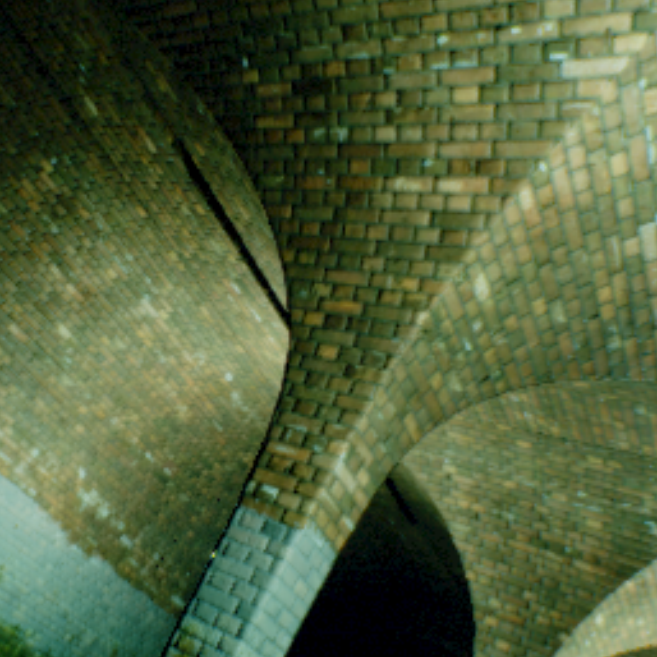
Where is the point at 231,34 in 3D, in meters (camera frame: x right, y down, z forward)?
(-0.64, -1.83, 5.15)

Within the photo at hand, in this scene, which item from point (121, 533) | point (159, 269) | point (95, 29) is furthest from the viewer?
point (121, 533)

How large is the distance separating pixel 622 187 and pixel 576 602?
5020 mm

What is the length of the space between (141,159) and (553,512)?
16.8 ft

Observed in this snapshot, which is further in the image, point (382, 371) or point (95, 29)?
point (95, 29)

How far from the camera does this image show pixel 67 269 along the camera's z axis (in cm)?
807

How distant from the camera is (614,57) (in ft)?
13.5

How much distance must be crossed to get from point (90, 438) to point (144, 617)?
3057mm

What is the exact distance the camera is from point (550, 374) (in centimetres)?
562

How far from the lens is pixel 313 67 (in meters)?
4.96

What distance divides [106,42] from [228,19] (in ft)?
3.78

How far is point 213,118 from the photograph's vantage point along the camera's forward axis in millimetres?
5560

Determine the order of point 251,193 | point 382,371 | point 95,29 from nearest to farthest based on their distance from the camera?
point 382,371 → point 95,29 → point 251,193

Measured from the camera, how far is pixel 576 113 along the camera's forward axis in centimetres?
429

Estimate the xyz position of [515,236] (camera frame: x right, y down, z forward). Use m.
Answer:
(0.96, -0.49, 4.70)

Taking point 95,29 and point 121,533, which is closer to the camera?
point 95,29

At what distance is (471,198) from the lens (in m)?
4.63

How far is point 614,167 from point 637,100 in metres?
0.38

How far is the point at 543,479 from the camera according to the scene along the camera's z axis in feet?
27.0

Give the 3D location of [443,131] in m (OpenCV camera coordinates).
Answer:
(0.58, -1.06, 4.66)

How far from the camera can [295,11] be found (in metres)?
4.85

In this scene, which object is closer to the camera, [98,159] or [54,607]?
[98,159]

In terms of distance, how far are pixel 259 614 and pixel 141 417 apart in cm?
590
